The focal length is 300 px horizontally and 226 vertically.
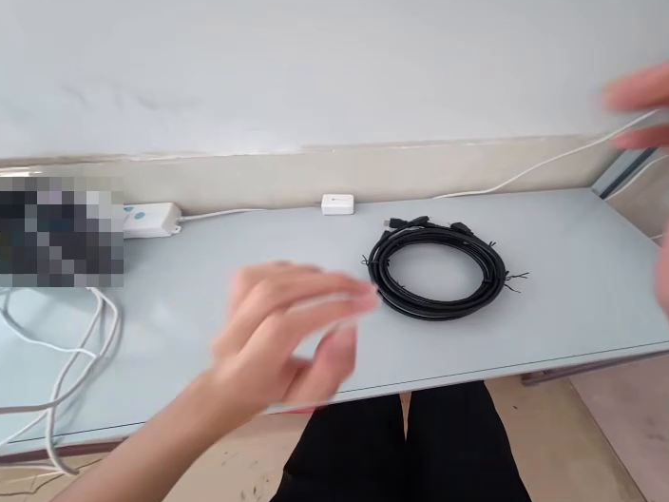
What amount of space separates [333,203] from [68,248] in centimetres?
36.9

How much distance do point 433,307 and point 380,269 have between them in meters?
0.09

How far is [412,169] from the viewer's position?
488mm

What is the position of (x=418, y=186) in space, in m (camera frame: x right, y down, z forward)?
(0.150, -0.150, 0.511)

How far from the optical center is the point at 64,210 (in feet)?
1.55

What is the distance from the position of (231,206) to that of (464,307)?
427 mm

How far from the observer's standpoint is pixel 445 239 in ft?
1.38

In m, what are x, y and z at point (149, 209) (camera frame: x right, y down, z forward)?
(-0.283, -0.086, 0.533)

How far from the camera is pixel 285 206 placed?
21.35 inches

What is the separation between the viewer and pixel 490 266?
1.230 ft

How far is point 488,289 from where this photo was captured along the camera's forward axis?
0.35 meters

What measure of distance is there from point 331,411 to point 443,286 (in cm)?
34.3

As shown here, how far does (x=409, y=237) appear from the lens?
42.7 cm

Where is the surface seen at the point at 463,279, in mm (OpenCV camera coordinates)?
(172, 50, 376)

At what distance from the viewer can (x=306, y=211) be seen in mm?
543

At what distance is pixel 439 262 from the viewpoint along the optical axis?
1.307ft

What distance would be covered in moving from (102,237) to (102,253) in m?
0.03
